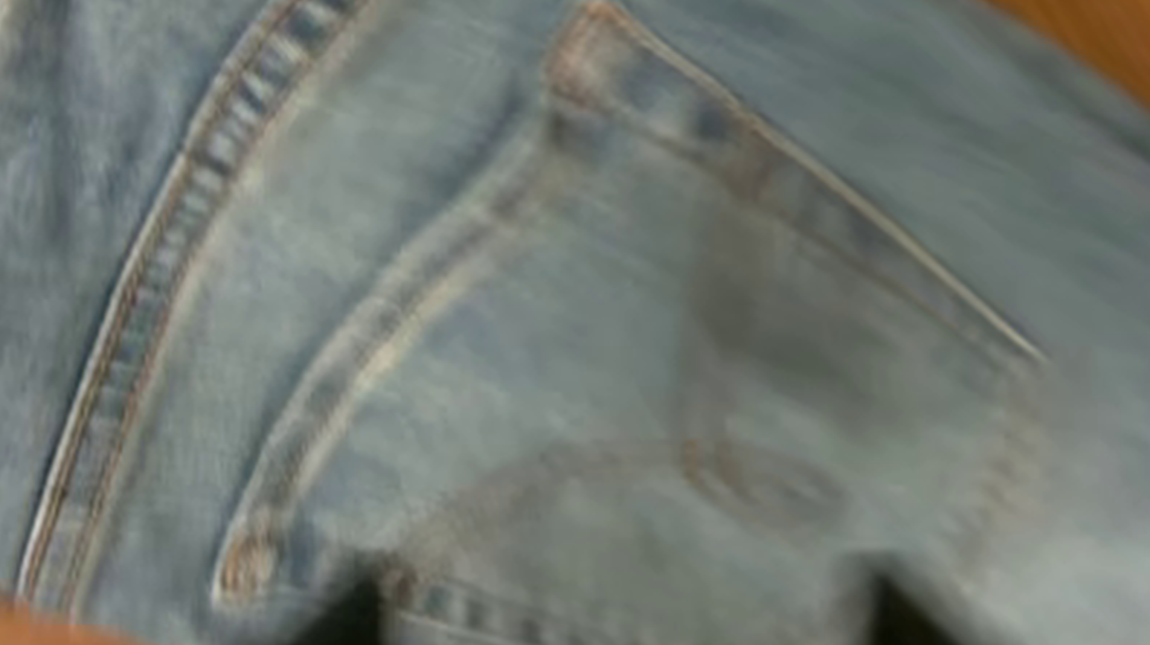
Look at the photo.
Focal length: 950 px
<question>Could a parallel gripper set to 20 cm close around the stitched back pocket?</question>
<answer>yes</answer>
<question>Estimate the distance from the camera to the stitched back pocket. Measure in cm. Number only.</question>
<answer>22</answer>
